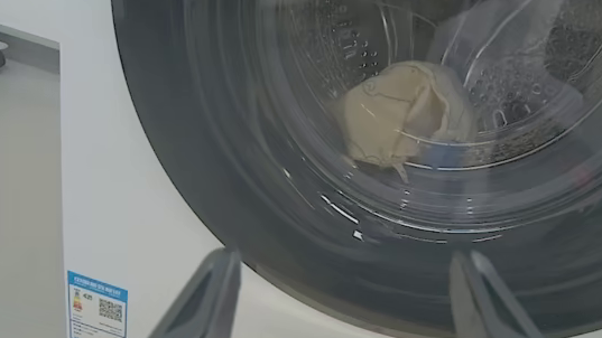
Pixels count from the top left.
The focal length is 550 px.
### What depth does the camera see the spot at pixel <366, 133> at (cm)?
About 47.1cm.

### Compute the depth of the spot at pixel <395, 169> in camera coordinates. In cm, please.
I'd estimate 47.1cm.

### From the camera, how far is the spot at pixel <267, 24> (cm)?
Approximately 41.2cm.

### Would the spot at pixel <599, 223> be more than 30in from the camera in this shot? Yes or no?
no

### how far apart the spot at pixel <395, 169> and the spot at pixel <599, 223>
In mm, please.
Approximately 166mm.

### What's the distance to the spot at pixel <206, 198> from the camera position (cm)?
It's 44.2cm away.

